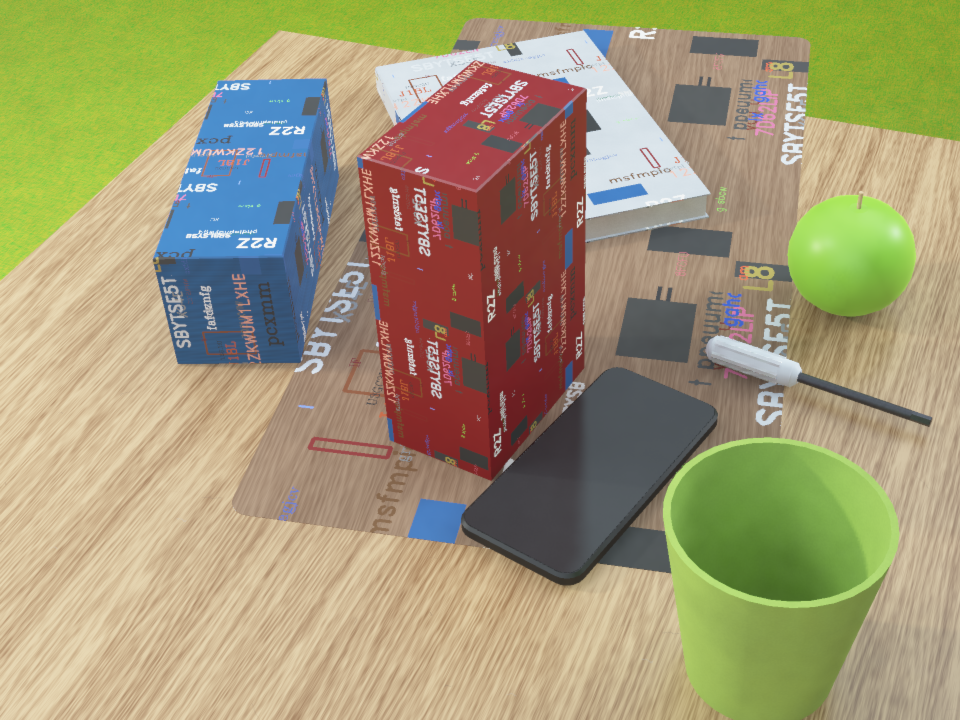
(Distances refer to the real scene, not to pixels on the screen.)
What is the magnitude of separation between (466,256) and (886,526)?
0.692 feet

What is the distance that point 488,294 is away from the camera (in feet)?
2.04

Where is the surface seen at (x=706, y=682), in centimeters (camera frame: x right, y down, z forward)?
(9.5, 13.5, 57.4)

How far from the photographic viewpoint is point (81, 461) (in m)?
0.72

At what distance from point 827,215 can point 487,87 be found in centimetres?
22.0

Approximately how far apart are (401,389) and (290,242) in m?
0.12

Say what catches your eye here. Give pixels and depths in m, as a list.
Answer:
- box (478, 262): 0.606 m

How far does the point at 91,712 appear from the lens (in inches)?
23.48

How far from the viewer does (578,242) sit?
69.4cm

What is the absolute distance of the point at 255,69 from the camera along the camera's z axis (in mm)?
1040

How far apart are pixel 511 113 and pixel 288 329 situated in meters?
0.20

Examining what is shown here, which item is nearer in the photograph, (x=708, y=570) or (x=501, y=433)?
(x=708, y=570)

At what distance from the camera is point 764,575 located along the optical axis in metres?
0.61

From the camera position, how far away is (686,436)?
0.70 meters

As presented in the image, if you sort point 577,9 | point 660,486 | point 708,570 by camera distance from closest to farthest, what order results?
1. point 708,570
2. point 660,486
3. point 577,9

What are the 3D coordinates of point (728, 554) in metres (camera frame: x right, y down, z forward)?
(0.109, 0.085, 0.602)

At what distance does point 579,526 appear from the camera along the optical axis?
0.66 m

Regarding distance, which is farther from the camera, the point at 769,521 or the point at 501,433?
the point at 501,433
